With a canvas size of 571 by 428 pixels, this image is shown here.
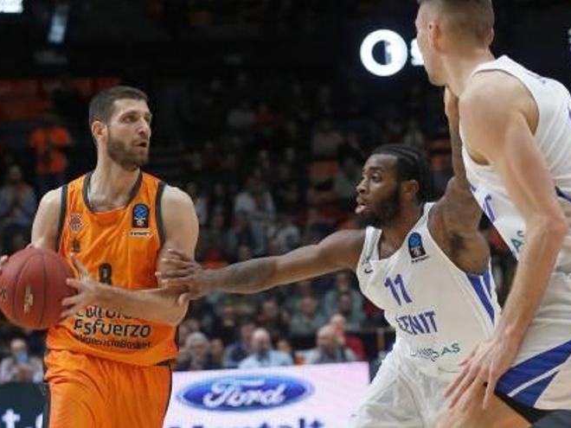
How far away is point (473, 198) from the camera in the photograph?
512cm

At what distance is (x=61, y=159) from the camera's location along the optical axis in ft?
53.0

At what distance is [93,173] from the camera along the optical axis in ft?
19.1

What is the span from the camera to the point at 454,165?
16.2 feet

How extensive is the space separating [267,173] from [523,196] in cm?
1380

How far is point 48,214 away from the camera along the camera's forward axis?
567 centimetres

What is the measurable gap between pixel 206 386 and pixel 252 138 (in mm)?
9790

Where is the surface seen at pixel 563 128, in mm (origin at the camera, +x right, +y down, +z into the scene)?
(748, -230, 3542)

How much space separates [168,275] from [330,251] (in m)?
0.67

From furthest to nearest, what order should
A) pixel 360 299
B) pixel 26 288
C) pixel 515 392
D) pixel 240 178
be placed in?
1. pixel 240 178
2. pixel 360 299
3. pixel 26 288
4. pixel 515 392

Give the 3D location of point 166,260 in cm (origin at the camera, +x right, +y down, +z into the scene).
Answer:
(-47, 18, 521)

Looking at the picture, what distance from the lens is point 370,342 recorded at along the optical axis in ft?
40.1

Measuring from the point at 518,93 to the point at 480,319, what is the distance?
2.15 m

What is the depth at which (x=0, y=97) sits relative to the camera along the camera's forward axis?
1909 cm

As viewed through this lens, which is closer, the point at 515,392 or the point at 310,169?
the point at 515,392

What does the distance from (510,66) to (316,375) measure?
588 cm

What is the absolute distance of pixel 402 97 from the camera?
63.8 feet

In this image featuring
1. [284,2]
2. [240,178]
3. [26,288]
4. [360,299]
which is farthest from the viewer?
[284,2]

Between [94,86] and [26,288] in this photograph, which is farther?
[94,86]

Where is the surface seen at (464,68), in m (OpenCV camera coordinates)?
(0.51, -0.41, 3.73)

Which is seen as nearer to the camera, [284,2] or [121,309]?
[121,309]

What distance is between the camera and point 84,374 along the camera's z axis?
5416 mm

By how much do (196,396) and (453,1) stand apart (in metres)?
5.68
